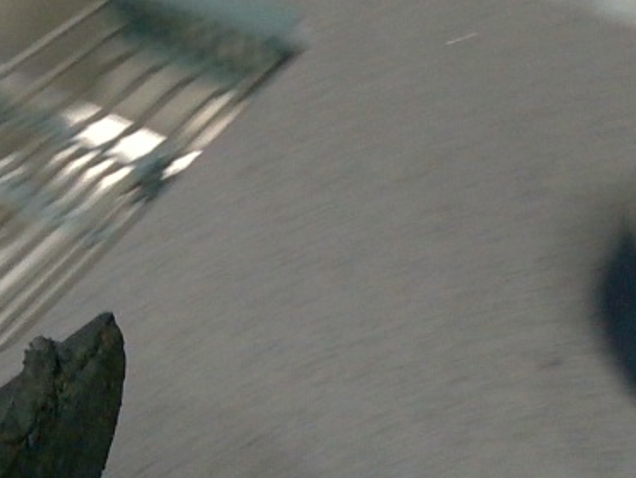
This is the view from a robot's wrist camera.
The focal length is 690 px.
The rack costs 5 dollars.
How far is the rack at (2, 170) from me, looking through this camera? Tell me briefly.
It's 50.3 cm away.
How far is the point at (232, 415) beyond the point at (19, 381) as seen from the camera? Tell me briefly.
Estimated 27.2 cm.
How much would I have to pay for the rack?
5 dollars
Which is farther from the spot the photo was taken from, the point at (72, 235) or the point at (477, 77)? Tell me briefly.
The point at (477, 77), it's more distant.
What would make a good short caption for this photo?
A blurred grey surface with objects peeking in at its edges.
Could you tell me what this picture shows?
A blurry view of a plain grey surface with a slatted, rack-like object at the upper left, a dark, rough-edged pointed shape at the lower left, and part of a dark blue rounded object at the right edge.
Would you say the point at (494, 122) or the point at (576, 346) is farther from the camera? Tell me briefly.
The farther one is the point at (494, 122).
